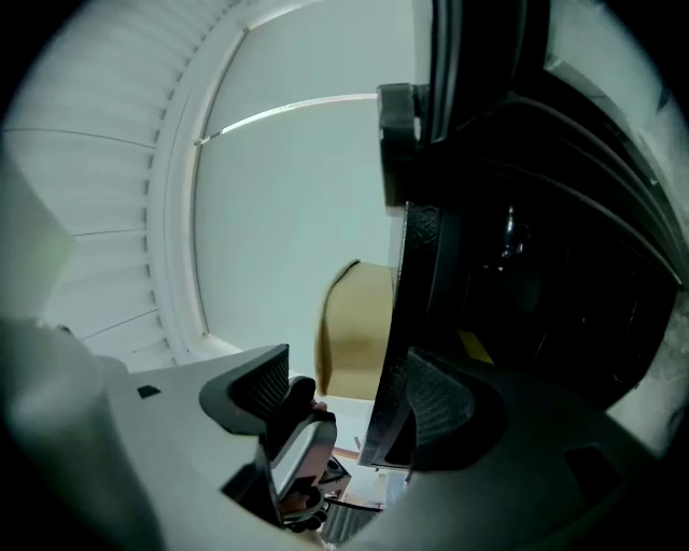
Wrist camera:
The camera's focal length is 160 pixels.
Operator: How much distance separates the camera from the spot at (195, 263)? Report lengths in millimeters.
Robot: The depth is 1075 mm.
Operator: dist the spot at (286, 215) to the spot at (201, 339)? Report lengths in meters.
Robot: roughly 1.420 m
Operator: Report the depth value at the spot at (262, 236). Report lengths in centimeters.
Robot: Its depth is about 88.3 cm.
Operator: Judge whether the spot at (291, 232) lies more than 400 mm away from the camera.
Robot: Yes
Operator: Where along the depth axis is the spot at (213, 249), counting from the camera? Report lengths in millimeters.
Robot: The camera is 1000 mm from the spot at (213, 249).
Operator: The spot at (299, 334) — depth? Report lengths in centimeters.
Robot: I'd estimate 93.9 cm.
